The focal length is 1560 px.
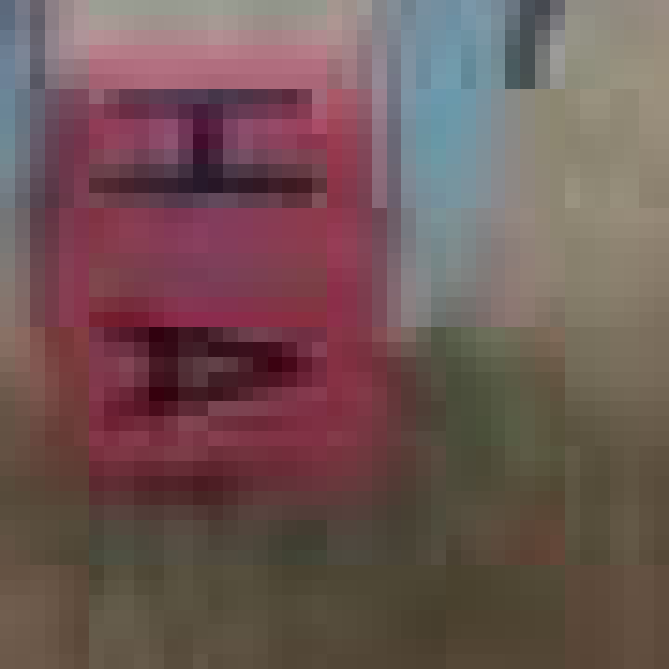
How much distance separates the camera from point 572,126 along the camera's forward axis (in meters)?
0.236

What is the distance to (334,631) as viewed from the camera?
17.7cm

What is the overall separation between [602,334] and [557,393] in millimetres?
13

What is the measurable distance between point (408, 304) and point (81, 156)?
0.042 m

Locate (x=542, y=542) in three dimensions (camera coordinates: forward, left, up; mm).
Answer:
(187, -24, -24)

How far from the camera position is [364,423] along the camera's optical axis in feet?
0.590

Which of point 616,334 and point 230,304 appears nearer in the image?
point 230,304

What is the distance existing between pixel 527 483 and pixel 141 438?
4.7 centimetres

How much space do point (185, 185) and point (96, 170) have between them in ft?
0.033

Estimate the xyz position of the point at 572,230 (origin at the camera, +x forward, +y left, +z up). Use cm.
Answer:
(22.2, -3.3, 1.5)

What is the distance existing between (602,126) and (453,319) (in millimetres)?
48

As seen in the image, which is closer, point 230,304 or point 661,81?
point 230,304

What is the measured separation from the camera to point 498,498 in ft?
0.625

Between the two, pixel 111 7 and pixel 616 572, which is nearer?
pixel 616 572

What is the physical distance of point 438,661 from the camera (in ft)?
0.576

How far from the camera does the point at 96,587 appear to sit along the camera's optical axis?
179mm

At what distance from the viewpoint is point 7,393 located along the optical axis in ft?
0.640

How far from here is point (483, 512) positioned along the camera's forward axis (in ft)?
0.620

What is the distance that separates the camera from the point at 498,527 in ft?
0.616

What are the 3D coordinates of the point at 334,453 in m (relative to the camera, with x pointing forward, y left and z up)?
(0.184, 0.000, -0.014)

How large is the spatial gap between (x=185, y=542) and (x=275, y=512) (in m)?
0.011
